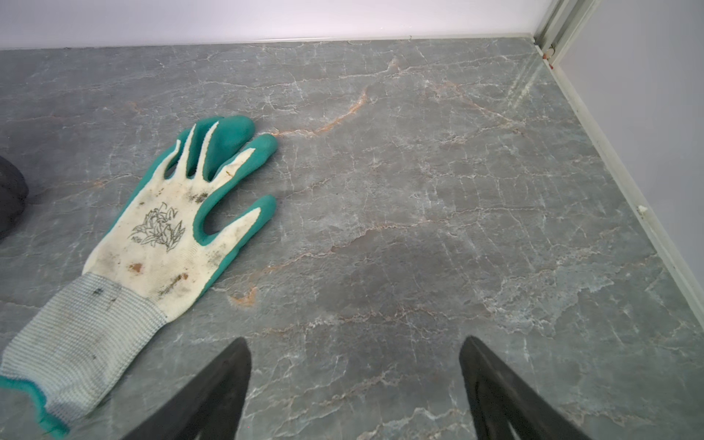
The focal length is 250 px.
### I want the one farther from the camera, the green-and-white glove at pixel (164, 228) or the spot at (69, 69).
The spot at (69, 69)

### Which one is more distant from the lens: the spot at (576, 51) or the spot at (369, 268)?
The spot at (576, 51)

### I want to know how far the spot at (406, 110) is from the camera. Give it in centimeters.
25.9 cm

